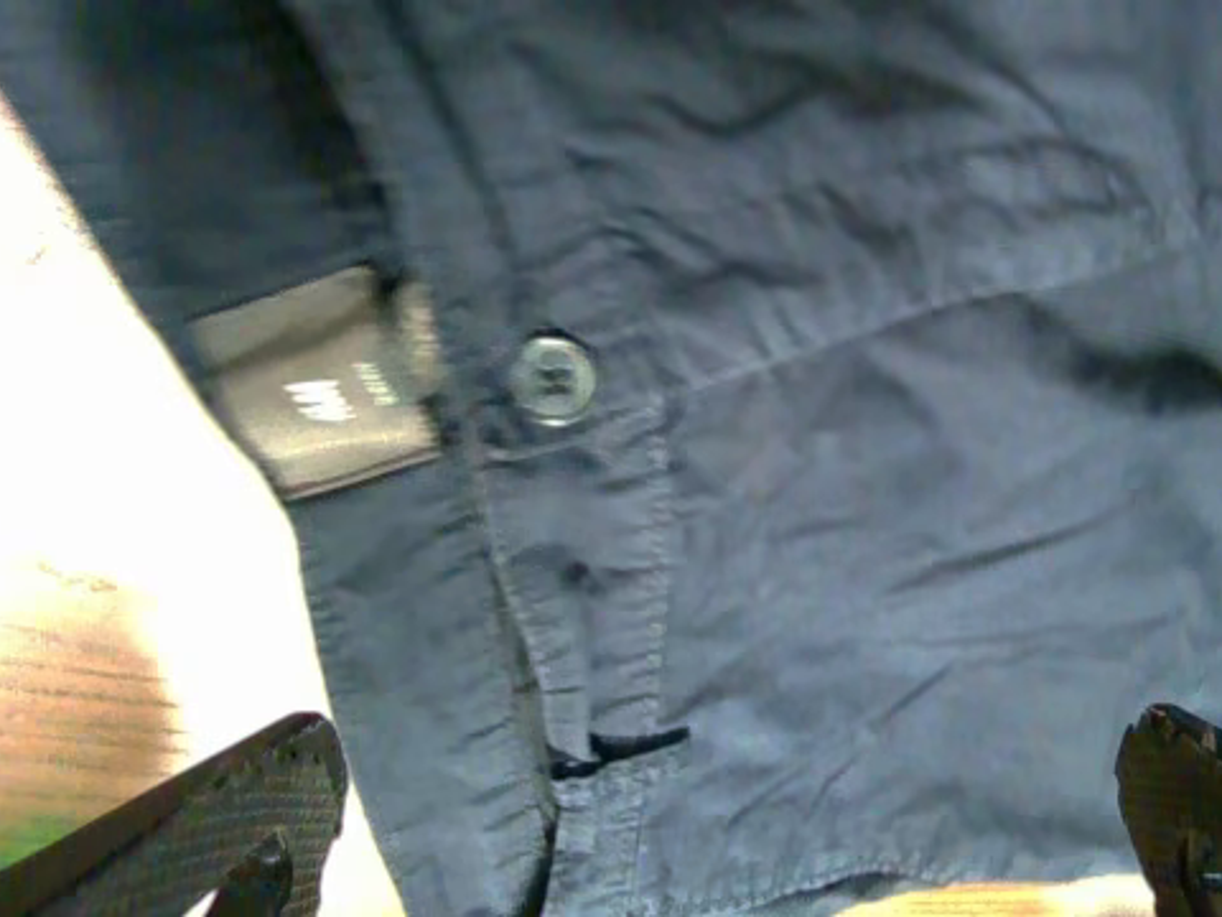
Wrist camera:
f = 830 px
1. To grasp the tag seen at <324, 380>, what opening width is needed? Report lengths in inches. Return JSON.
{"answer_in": 1.6}
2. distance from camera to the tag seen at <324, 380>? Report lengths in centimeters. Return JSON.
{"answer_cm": 15.8}
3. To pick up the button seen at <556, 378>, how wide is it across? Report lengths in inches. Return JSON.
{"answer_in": 0.7}
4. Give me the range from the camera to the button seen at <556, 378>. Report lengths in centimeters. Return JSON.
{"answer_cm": 18.0}
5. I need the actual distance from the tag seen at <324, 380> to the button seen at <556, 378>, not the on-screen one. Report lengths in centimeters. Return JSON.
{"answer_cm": 4.6}
